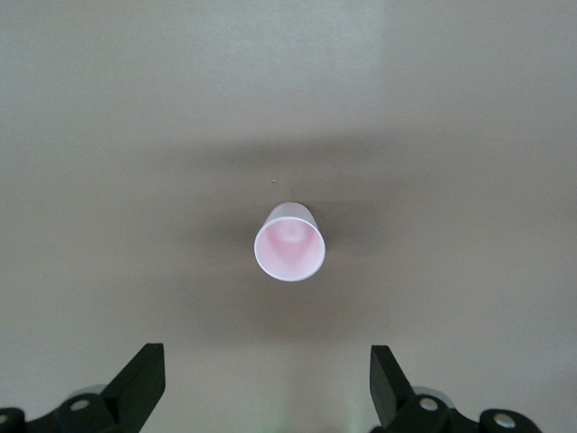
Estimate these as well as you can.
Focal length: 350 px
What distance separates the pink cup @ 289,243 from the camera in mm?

Its depth is about 445 millimeters.

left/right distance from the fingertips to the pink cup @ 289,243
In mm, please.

8 millimeters to the right to line up with the pink cup @ 289,243.

